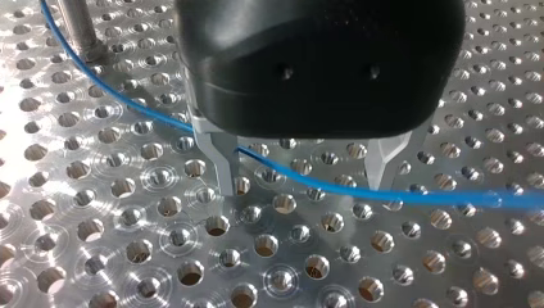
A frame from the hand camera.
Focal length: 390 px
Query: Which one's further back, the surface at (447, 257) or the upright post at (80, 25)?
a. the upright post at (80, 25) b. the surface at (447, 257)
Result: a
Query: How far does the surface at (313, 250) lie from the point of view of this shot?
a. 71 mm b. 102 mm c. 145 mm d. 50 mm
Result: c
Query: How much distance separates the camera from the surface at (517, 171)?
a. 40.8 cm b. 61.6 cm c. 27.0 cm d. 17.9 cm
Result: d
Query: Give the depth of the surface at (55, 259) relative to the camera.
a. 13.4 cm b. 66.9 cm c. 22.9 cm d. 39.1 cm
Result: a
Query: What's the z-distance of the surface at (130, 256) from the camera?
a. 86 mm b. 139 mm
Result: b
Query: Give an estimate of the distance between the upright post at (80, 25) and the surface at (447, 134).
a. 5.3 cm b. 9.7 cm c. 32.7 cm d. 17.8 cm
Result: d
